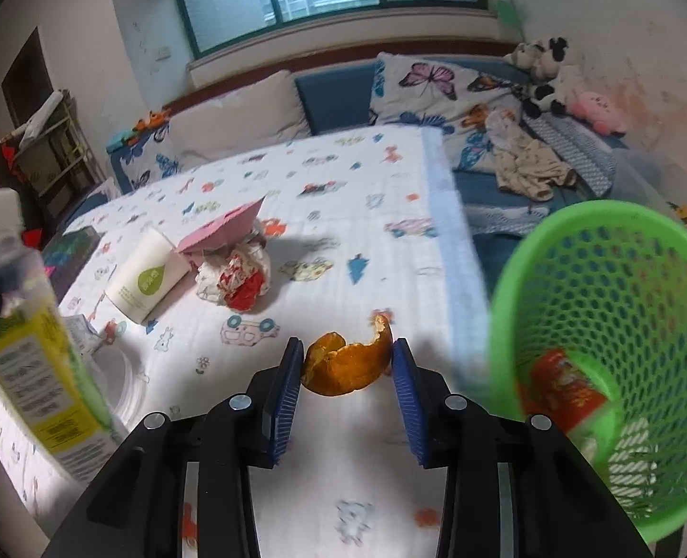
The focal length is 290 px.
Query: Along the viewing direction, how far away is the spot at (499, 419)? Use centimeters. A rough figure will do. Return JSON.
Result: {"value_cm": 7}
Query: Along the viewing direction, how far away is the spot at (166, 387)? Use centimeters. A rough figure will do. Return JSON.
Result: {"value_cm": 20}
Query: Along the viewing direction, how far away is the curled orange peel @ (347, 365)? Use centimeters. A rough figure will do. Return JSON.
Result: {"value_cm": 11}
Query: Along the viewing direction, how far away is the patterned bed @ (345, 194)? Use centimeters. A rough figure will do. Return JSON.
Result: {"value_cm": 33}
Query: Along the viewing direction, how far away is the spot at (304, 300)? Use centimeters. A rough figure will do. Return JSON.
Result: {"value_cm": 23}
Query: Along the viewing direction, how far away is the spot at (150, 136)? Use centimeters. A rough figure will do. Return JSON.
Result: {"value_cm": 109}
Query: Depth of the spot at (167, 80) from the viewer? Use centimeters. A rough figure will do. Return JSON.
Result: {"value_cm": 128}
